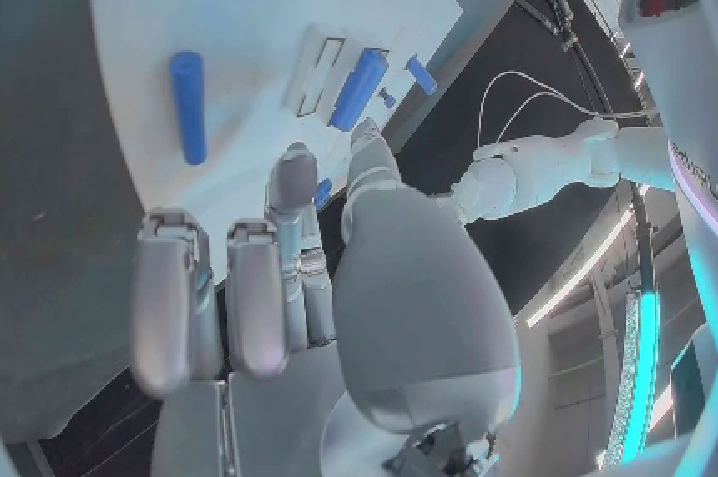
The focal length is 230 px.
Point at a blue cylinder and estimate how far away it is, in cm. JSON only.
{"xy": [187, 107], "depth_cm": 8.1}
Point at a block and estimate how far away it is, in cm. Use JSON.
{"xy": [358, 87], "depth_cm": 16.4}
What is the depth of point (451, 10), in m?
0.234
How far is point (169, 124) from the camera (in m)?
0.093
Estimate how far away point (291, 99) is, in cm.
15.6
